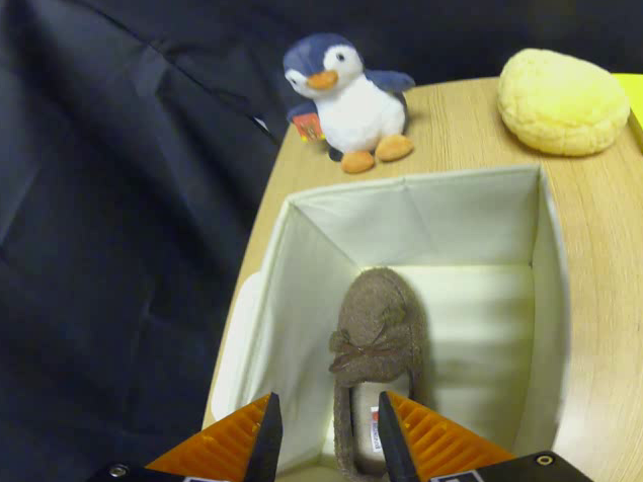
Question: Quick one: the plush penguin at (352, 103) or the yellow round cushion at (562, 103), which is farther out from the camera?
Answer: The plush penguin.

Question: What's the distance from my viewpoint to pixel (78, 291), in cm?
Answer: 58.7cm.

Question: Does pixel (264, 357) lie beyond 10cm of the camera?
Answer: Yes.

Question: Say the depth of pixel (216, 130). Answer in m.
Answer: 0.805m.

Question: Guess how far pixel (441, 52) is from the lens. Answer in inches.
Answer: 19.6in.

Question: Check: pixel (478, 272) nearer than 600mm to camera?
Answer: Yes.

